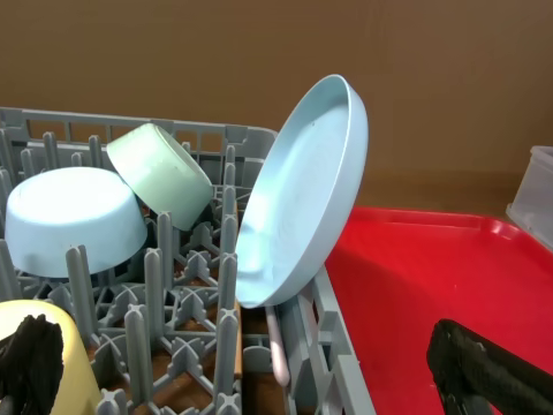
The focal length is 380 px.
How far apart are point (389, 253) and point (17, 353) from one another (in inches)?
16.33

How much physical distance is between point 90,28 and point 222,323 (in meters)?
0.483

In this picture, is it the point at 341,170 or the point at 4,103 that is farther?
the point at 4,103

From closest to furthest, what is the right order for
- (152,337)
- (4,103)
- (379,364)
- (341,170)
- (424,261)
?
(341,170), (152,337), (379,364), (424,261), (4,103)

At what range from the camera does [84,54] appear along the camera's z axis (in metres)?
0.509

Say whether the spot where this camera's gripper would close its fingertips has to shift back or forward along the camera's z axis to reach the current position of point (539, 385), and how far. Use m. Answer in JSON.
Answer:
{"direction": "back", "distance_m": 0.029}

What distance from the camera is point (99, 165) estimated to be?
0.443 metres

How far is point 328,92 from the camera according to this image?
0.985 feet

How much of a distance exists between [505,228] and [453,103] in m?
0.243

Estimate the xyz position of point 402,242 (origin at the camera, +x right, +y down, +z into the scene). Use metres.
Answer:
(0.152, 0.043, 0.469)

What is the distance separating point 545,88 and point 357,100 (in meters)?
0.627

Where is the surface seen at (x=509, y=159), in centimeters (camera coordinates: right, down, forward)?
(43.3, -8.9, 72.9)

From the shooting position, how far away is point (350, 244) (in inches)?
17.60

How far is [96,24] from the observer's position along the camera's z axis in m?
0.493

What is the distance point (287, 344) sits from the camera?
26.8 cm

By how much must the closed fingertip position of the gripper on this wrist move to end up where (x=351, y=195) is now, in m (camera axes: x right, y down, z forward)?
(0.049, -0.040, 0.109)

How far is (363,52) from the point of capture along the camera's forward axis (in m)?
0.579

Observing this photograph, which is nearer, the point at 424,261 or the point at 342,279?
the point at 342,279

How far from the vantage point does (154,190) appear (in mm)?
312

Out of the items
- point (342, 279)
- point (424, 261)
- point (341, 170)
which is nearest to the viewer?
point (341, 170)

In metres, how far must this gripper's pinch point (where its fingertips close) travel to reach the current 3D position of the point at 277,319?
0.195

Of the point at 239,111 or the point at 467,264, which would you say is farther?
the point at 239,111

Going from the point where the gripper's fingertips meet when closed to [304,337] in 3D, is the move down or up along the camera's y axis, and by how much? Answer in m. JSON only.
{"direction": "down", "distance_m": 0.049}

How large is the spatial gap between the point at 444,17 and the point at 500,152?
281 mm

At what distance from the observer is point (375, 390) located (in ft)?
0.931

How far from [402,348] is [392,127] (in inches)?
16.74

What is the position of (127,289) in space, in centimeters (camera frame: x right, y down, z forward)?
(-11.7, 6.5, 28.4)
